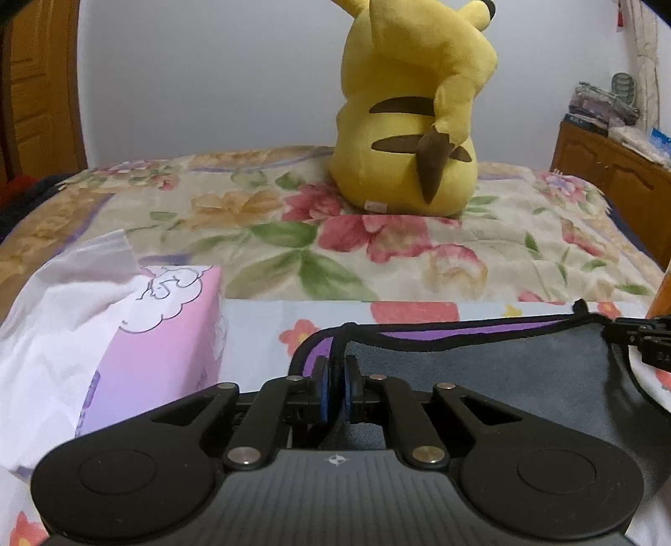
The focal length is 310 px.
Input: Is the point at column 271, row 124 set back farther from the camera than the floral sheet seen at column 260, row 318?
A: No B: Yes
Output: B
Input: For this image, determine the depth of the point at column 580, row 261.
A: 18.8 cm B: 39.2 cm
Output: B
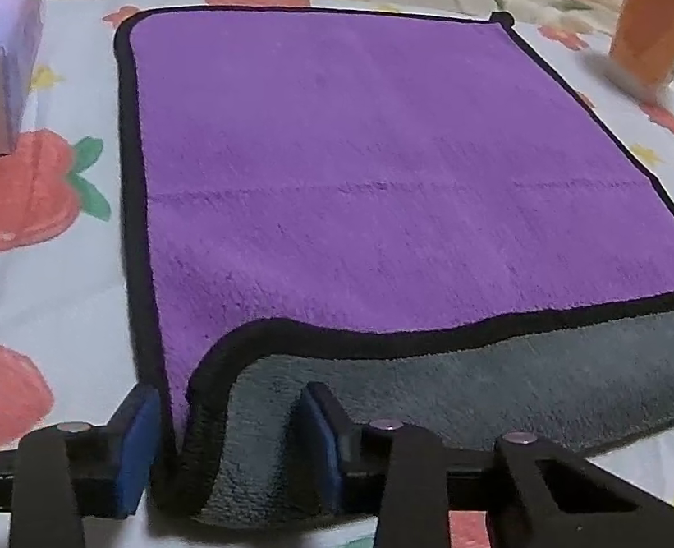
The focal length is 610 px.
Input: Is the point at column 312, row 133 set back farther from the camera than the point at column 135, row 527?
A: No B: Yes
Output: B
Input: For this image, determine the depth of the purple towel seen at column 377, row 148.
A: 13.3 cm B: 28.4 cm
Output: B
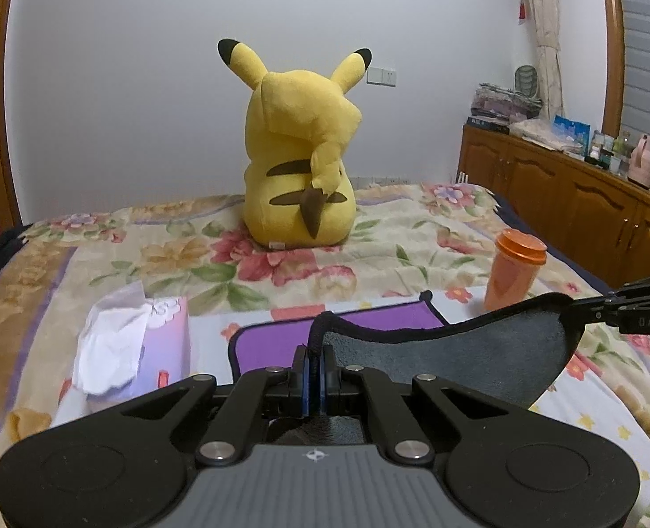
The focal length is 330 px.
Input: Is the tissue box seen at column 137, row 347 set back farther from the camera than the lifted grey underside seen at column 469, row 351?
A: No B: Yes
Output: B
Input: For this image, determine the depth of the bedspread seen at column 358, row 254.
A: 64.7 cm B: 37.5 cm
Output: A
